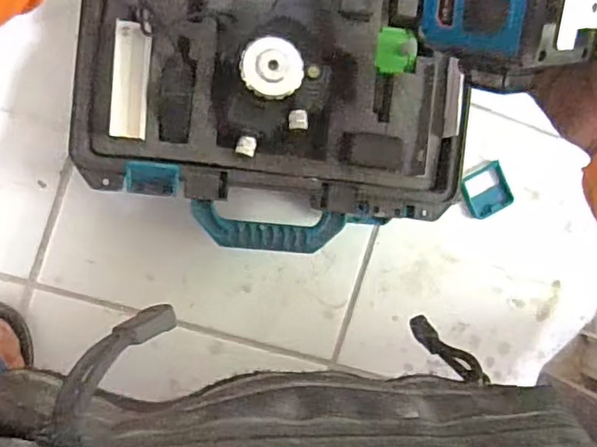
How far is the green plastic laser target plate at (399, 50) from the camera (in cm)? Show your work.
Edges: (396, 27), (396, 74)
Actual size ≈ 4.2 cm
Size in pixels = 74 - 27 = 47 px
Focal length ≈ 580 px
Distance from the camera = focal length * actual size / size in pixels = 580 * 4.2 / 47 = 51.8 cm
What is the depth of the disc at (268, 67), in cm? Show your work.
Edges: (239, 67), (304, 67)
Actual size ≈ 5.3 cm
Size in pixels = 304 - 239 = 65 px
Distance from the camera = focal length * actual size / size in pixels = 580 * 5.3 / 65 = 47.3 cm
